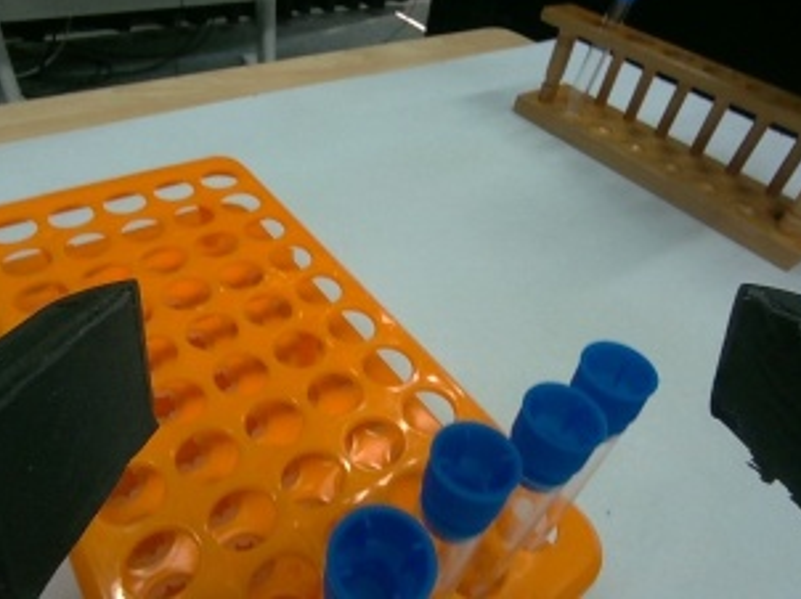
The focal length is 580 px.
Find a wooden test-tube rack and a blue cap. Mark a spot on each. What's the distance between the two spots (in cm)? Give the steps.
Wooden test-tube rack: pixel (775, 223), depth ~ 37.6 cm
Blue cap: pixel (473, 473), depth ~ 10.2 cm
Offset in the image plane ~ 25.6 cm
Depth offset = 37.6 - 10.2 = 27.4 cm
Straight-line distance = sqrt(offset in the image plane**2 + depth offset**2) = sqrt(25.6**2 + 27.4**2) = 37.5 cm
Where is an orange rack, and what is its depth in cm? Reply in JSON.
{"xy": [308, 398], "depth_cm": 19.0}
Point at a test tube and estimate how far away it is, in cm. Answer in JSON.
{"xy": [558, 433], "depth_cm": 11.1}
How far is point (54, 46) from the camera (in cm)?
184.4
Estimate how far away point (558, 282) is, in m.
0.326
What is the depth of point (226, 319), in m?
0.211
